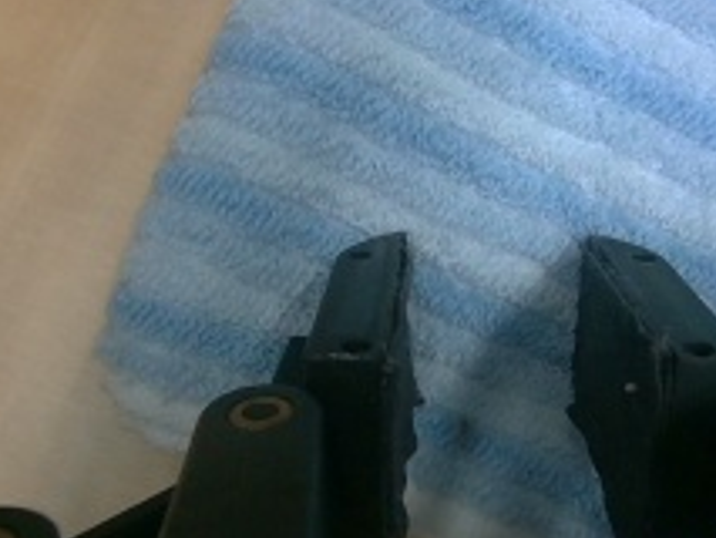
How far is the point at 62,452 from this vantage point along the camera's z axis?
124 mm

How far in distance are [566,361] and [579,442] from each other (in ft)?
0.04

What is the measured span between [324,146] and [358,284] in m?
0.04

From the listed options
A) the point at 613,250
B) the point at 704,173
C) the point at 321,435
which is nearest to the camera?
the point at 321,435

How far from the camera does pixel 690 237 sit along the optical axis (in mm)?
102

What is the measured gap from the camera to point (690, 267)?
0.329 feet

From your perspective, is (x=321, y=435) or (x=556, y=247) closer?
(x=321, y=435)

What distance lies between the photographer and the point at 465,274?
10.0cm

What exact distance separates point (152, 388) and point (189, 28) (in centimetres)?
6.0

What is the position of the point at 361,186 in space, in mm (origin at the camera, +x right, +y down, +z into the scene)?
(1, -13, 117)

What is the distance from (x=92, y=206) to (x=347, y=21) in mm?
52

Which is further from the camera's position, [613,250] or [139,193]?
[139,193]

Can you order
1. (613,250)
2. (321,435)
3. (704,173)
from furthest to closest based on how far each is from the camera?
1. (704,173)
2. (613,250)
3. (321,435)

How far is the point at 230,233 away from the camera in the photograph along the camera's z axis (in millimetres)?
120

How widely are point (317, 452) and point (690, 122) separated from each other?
0.288 feet

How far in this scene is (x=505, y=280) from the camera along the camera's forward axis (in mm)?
100

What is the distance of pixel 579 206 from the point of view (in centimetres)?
10.1

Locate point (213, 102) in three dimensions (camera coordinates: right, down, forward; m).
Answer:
(-0.023, -0.027, 0.123)

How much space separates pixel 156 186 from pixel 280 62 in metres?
0.03

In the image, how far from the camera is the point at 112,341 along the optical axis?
4.85 inches

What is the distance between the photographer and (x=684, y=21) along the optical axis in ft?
0.39

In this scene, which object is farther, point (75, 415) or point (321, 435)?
point (75, 415)

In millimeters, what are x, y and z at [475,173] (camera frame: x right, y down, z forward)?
(19, -15, 114)
